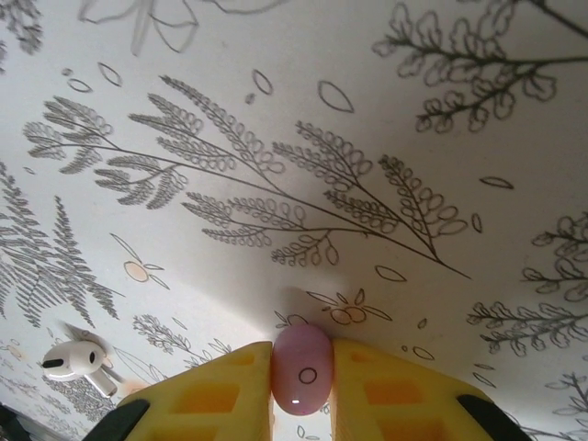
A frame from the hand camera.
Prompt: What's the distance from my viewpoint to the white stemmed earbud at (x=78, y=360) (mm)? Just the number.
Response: 139

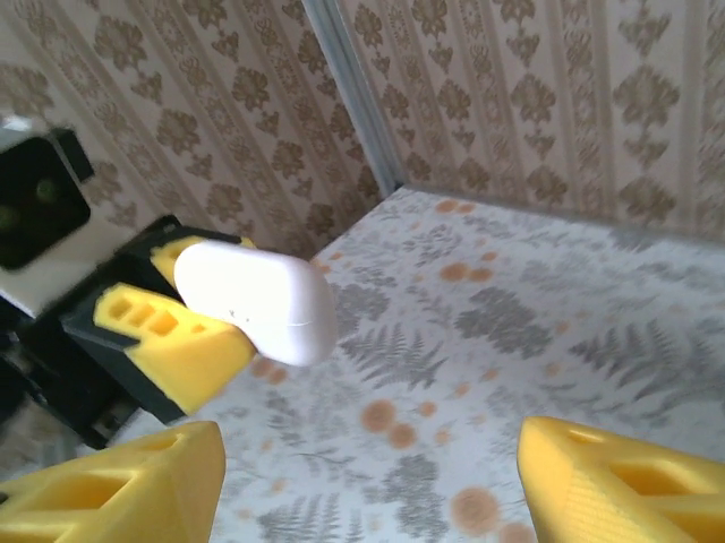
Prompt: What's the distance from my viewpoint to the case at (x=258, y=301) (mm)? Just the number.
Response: 141

